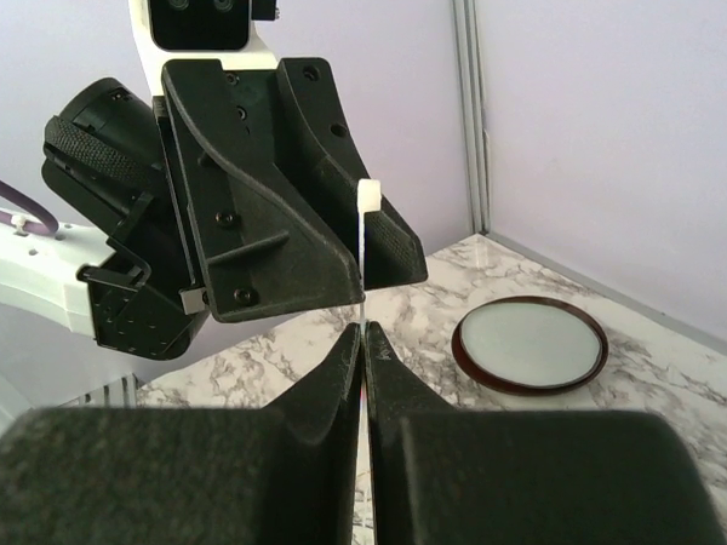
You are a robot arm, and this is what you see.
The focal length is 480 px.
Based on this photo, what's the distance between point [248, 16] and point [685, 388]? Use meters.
Straight line: 0.62 m.
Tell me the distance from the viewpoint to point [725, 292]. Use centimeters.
Looks like 60 cm.
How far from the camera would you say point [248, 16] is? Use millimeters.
Depth: 206 mm.
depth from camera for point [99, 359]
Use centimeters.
78 cm or so.
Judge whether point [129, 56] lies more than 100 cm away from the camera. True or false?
False
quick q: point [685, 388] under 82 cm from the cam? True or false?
True
